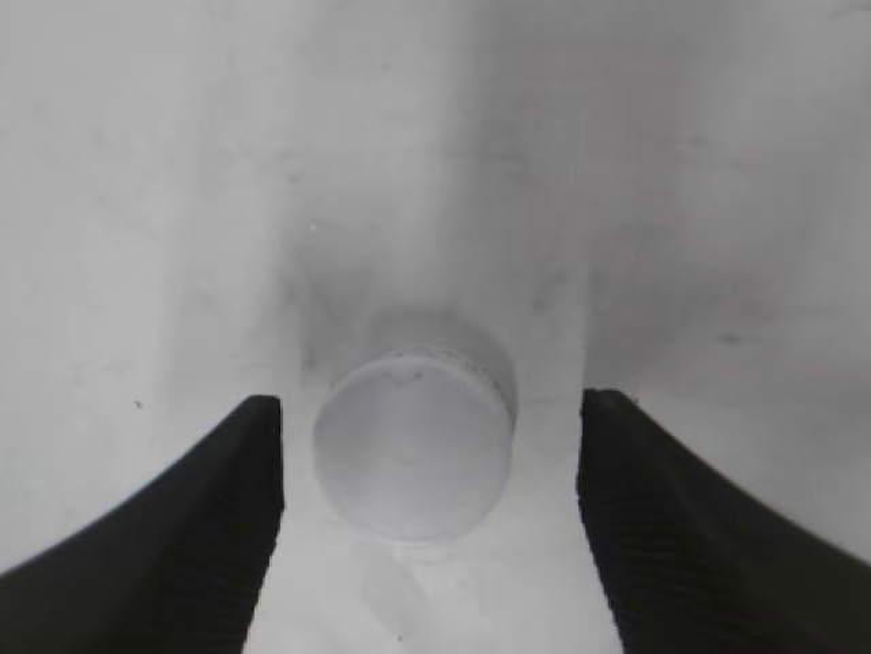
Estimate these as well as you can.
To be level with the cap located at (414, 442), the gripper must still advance 1.3 centimetres.
